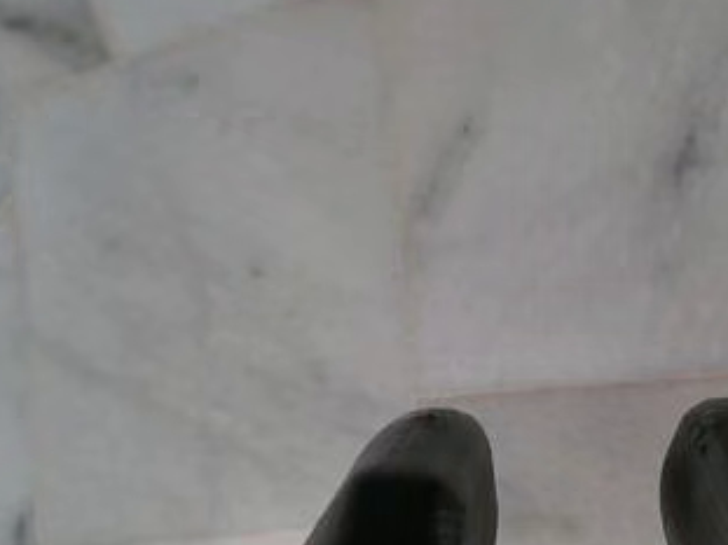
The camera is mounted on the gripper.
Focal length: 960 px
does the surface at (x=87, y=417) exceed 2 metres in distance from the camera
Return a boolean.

False

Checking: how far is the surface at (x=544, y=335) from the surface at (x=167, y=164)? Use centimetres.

Approx. 34.5 centimetres

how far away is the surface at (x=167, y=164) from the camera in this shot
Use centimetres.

Approx. 82.6 centimetres

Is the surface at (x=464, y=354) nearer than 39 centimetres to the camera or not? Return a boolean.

False

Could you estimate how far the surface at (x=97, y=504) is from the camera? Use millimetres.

Approx. 817 millimetres

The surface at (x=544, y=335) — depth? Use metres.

Approx. 0.696 metres

